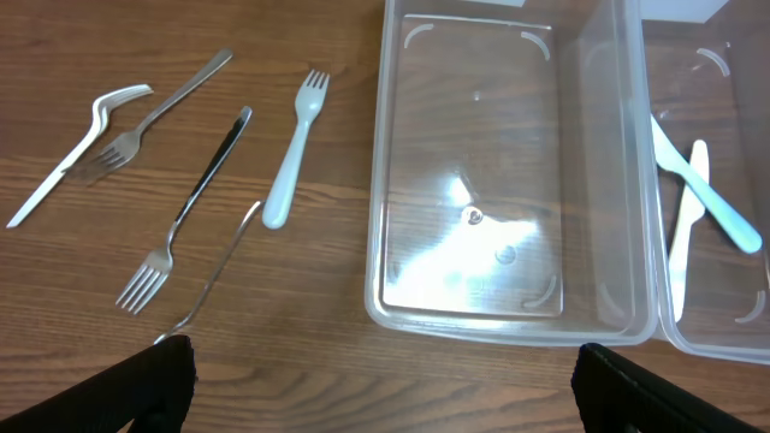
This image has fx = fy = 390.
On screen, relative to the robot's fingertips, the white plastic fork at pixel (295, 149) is higher.
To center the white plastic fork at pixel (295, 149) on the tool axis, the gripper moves 3.3 inches to the left and 1.2 inches down.
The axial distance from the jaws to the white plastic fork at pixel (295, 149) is 11.0 inches.
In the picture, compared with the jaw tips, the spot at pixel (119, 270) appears higher.
